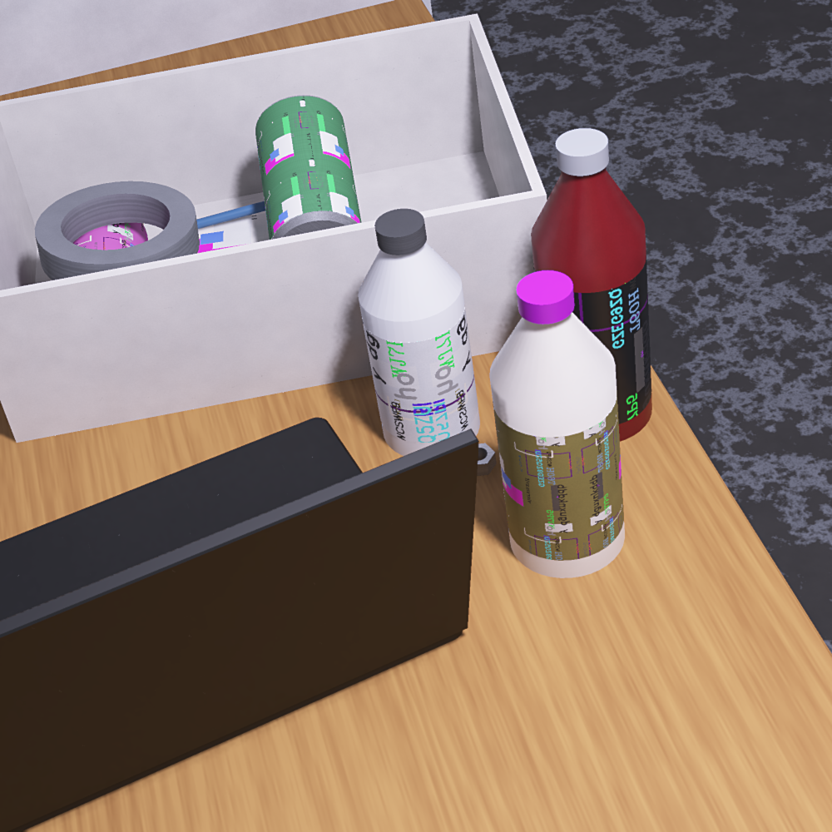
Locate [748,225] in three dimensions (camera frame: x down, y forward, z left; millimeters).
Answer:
(-273, 2349, -477)

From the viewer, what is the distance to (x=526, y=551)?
96.6 centimetres

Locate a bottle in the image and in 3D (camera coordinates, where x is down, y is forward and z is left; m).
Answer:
(557,435), at (0.011, 0.892, -0.077)

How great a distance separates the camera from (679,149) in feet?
8.272

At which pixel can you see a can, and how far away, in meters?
(305, 167), 1.146 meters

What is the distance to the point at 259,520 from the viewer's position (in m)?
0.748

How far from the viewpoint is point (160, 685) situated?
2.684ft

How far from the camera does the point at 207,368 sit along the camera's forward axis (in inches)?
43.57

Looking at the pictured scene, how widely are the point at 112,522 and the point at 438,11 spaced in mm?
2099

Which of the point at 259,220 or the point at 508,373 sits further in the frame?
the point at 259,220

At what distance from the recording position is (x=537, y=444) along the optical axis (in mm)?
899

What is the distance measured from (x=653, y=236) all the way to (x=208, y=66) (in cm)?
122.2

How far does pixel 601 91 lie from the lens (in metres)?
2.680

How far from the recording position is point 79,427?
1123mm

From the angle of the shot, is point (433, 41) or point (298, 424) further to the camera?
point (433, 41)

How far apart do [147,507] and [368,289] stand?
0.200m

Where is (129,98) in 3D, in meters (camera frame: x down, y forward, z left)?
(-0.242, 1.249, 0.219)

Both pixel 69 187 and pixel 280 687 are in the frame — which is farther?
pixel 69 187

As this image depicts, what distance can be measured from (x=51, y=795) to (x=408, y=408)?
326 millimetres
